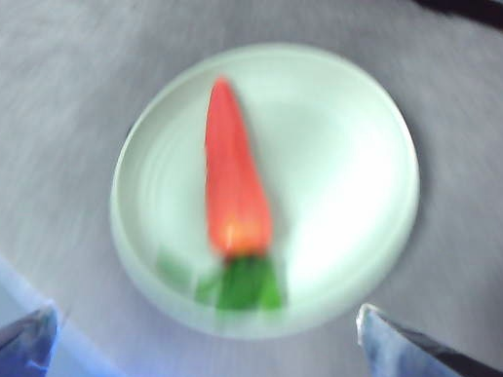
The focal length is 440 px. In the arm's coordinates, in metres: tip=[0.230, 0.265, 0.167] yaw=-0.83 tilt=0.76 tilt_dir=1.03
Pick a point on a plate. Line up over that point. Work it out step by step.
Plate: pixel (340, 175)
Spot straight below the gripper: (272, 358)
Error right in the picture ≈ 0.051 m
Error up in the picture ≈ 0.117 m
Picture right, in the arm's axes = (cos(yaw), sin(yaw)) = (cos(-0.83), sin(-0.83)) = (0.675, -0.738)
Picture up, in the arm's axes = (-sin(yaw), cos(yaw)) = (0.738, 0.675)
Move = error right × picture right + error up × picture up = 0.051 × (0.675, -0.738) + 0.117 × (0.738, 0.675) = (0.121, 0.041) m
New position = tip + move = (0.230, 0.265) + (0.121, 0.041) = (0.351, 0.306) m
Length of the move = √(0.121² + 0.041²) = 0.128 m
Lined up to begin with (within 0.02 m)? 0.128 ≥ 0.02, so no
